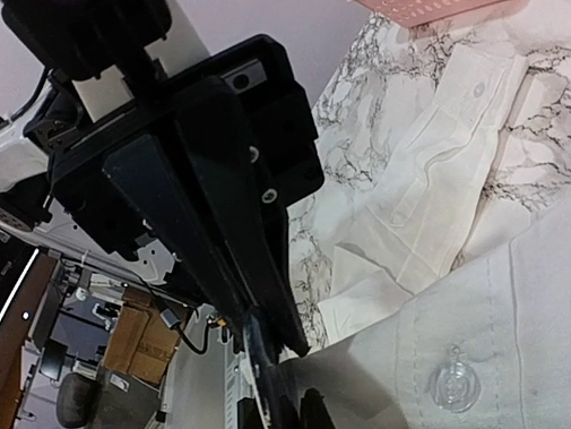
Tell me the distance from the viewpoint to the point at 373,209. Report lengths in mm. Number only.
349

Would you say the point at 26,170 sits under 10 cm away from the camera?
No

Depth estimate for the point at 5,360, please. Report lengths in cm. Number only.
366.9

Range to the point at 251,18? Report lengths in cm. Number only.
56.3

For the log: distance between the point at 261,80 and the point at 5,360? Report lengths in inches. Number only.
208.1

